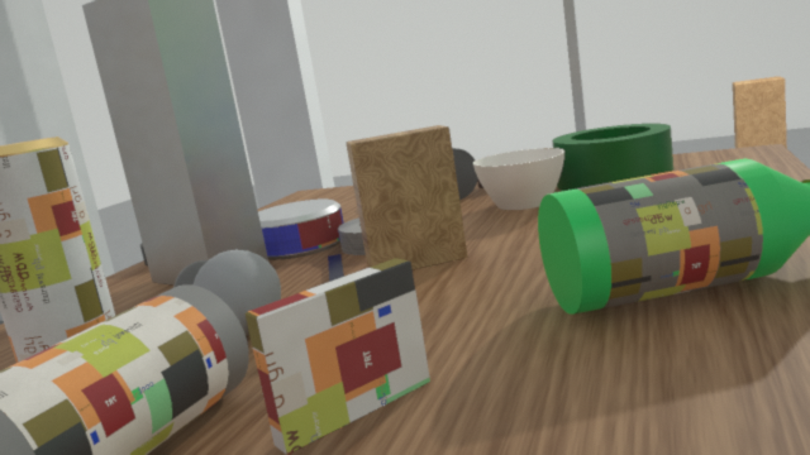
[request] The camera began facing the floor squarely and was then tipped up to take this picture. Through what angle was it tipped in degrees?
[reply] 77 deg
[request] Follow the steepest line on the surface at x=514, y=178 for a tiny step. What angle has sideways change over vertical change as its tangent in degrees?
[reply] 18 deg
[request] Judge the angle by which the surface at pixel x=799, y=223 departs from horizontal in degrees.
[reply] 89 deg
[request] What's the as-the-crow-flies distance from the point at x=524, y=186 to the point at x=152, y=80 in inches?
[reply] 12.5 inches
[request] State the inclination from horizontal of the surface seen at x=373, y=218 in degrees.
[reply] 90 deg
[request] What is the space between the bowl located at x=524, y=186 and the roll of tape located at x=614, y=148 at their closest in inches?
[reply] 0.4 inches
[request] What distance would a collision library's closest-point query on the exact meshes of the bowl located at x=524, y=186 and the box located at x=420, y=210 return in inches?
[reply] 4.2 inches
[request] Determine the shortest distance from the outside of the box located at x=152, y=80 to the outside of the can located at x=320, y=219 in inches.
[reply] 0.5 inches
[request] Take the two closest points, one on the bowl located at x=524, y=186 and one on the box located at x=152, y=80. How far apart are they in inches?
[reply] 8.0 inches
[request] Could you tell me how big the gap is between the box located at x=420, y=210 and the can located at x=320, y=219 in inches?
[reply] 3.3 inches
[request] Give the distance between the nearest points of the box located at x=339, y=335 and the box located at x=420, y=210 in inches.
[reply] 6.6 inches
